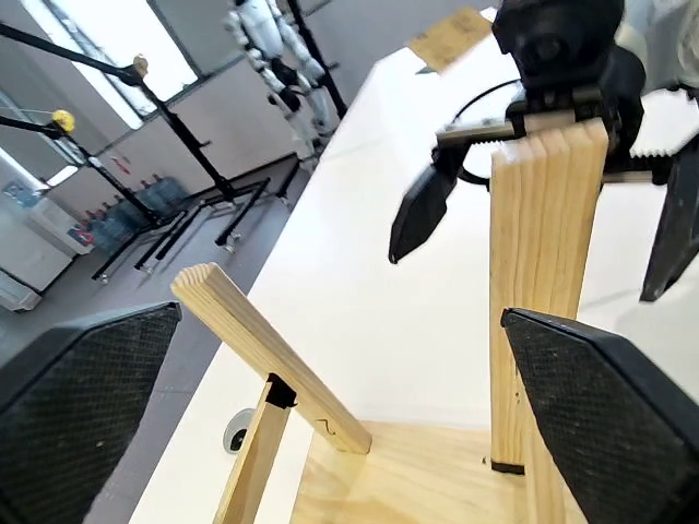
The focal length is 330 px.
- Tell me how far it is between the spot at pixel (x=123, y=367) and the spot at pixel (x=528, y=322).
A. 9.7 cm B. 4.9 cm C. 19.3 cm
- A. 9.7 cm
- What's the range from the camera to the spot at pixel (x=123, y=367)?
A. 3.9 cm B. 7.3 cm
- B. 7.3 cm
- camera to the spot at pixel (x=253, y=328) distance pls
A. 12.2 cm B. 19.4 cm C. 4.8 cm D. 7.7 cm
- B. 19.4 cm
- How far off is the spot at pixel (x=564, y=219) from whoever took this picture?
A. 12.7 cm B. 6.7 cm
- A. 12.7 cm
